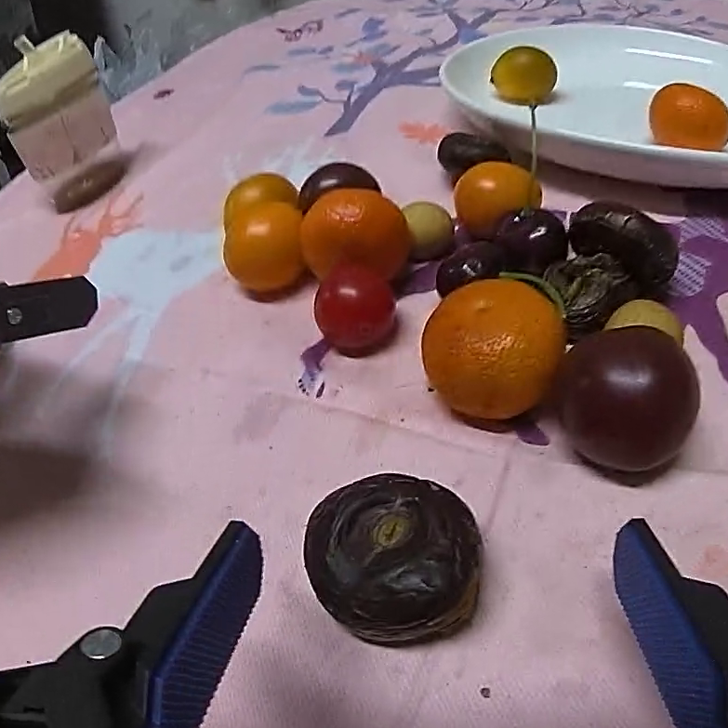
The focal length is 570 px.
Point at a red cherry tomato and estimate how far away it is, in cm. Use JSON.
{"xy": [355, 302], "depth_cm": 19.5}
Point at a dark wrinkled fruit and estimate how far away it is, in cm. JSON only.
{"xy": [391, 549], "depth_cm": 12.9}
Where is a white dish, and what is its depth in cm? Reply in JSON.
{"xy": [593, 121], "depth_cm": 31.5}
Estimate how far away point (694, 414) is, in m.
0.144
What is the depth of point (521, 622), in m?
0.132
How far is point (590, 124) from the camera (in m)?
0.312
